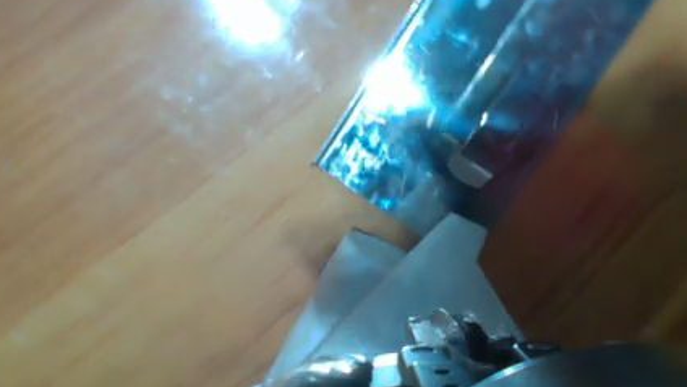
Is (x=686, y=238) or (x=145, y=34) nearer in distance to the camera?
(x=145, y=34)

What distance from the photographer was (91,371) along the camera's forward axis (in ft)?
1.33

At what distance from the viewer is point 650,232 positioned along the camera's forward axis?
40.4 cm

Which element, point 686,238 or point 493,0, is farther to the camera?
point 686,238

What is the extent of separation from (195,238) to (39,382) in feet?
0.39

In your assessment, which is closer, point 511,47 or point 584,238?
point 511,47

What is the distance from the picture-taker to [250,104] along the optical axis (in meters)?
0.38

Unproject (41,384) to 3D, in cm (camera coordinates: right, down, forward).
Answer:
(-16.7, 10.5, 40.6)

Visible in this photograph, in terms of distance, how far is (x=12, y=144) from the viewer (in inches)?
15.10

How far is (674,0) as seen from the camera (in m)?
0.38

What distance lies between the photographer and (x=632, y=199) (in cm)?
40.0

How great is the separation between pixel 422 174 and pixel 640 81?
124 millimetres

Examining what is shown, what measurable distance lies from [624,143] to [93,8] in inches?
11.31

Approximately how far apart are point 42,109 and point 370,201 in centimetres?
17.9

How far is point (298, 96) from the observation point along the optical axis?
0.38 meters

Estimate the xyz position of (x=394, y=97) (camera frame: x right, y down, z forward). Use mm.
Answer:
(27, -50, 384)

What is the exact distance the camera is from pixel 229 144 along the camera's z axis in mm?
387

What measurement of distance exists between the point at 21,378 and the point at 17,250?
7.2 cm

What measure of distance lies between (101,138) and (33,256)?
75mm

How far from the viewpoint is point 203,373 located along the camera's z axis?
1.339ft

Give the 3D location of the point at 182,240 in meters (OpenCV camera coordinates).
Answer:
(-0.087, 0.025, 0.396)
